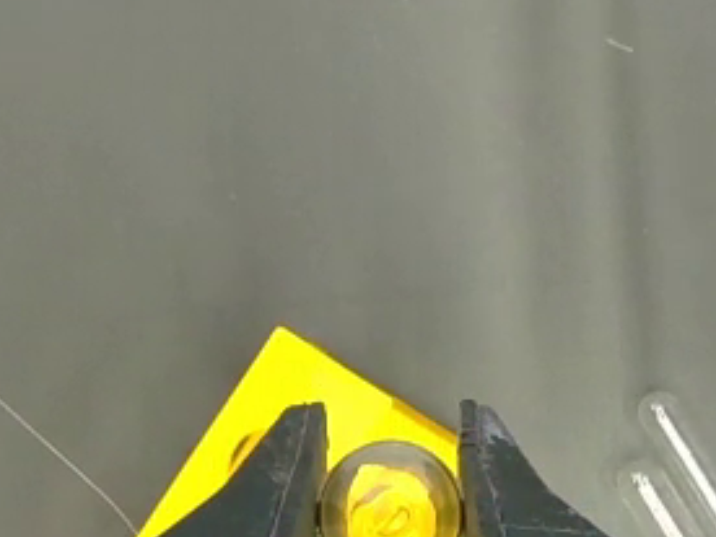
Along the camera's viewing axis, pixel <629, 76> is 38.5 cm out.
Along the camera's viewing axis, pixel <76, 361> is 37.6 cm out.
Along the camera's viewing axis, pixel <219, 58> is 39.4 cm out.
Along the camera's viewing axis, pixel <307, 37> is 39.4 cm out.
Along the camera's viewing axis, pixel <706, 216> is 37.3 cm out.
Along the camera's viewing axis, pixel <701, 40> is 38.6 cm out.
